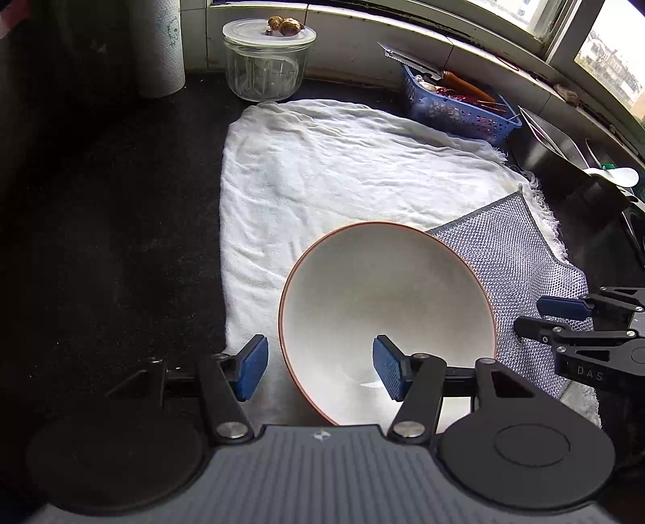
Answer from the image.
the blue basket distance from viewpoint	29 cm.
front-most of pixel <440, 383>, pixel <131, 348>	Pixel <440, 383>.
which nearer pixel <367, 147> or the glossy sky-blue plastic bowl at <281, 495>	Not found.
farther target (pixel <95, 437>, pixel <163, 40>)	Pixel <163, 40>.
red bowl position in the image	Not in frame.
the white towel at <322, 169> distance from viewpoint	26 cm.
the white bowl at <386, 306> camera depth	17 cm.
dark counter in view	Yes.
